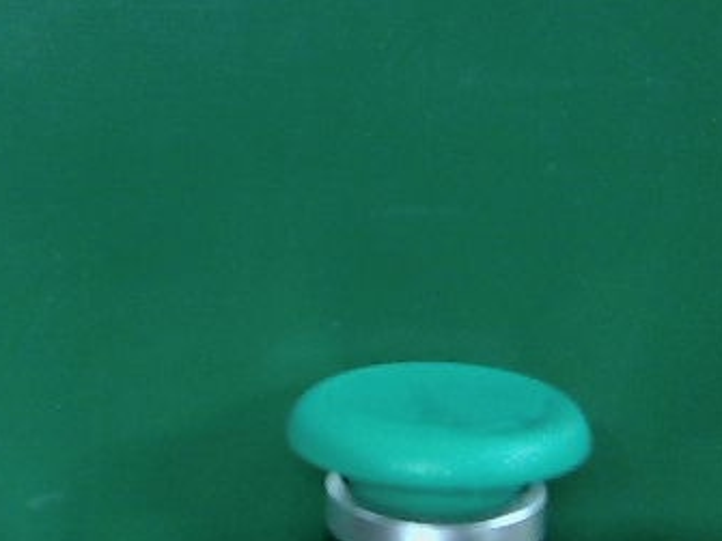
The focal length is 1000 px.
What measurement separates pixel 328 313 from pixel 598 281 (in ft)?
0.127

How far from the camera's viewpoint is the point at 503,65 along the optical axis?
14.1cm

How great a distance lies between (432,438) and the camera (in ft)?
0.446

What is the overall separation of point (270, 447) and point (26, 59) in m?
0.065

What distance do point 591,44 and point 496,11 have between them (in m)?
0.014

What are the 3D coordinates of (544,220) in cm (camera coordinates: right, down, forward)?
(2.6, -0.7, 14.4)

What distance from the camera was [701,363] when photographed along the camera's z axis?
149 millimetres

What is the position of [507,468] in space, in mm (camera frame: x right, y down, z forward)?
(19, 27, 136)

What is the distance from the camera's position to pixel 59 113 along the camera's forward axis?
0.135 metres

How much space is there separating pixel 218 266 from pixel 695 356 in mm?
70

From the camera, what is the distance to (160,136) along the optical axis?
0.137m

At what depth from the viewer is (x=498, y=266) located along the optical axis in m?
0.144

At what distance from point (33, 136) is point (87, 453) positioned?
0.151ft

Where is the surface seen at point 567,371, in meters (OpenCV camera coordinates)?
(0.030, 0.015, 0.147)

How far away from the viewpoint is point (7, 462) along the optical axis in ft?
0.460

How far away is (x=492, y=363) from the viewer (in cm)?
14.6

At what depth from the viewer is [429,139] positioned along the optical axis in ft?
0.462

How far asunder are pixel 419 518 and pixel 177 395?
0.038 meters
